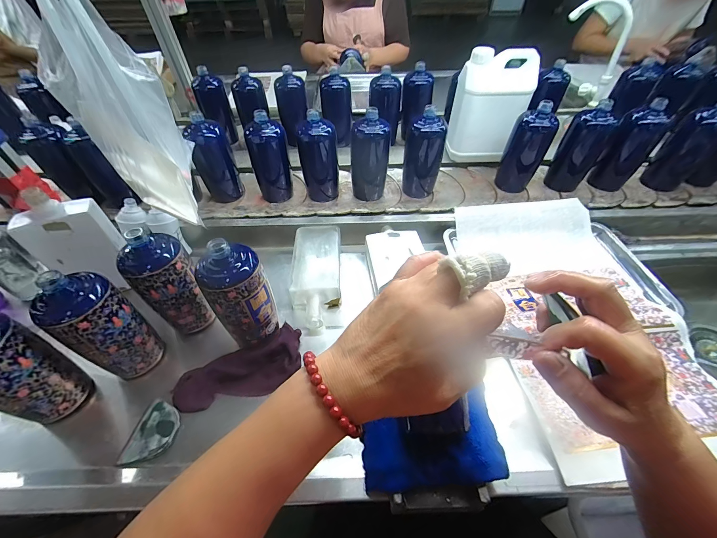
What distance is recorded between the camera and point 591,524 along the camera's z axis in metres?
0.679

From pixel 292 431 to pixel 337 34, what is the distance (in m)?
1.583

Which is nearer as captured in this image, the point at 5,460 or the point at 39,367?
the point at 39,367

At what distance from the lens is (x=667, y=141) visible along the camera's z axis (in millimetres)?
691

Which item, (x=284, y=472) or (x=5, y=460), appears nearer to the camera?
(x=284, y=472)

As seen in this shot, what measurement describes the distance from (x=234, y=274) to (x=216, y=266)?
0.024 meters

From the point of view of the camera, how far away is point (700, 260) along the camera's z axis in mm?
609

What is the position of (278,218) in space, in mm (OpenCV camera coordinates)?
(-174, -110, 658)

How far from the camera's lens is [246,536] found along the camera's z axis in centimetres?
19.5

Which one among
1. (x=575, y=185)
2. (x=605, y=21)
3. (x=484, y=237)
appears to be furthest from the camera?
(x=605, y=21)

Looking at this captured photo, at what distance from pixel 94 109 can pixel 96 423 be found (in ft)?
1.422

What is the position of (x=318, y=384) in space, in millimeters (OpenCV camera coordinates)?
(-25, 73, 191)

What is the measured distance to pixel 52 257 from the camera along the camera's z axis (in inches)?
19.02

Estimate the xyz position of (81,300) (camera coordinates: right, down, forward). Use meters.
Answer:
(-0.338, 0.038, 0.369)

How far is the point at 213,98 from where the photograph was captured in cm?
82.7

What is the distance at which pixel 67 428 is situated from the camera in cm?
42.4

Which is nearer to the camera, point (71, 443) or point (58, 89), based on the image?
point (58, 89)

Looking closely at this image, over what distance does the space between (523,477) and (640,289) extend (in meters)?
0.412

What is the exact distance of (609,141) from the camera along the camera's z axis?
674mm

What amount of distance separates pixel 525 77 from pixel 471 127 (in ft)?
0.462

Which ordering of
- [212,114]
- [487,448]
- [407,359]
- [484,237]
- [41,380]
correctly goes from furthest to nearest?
[212,114]
[484,237]
[41,380]
[487,448]
[407,359]

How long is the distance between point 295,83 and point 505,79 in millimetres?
509

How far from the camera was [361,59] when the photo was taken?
1.147 metres
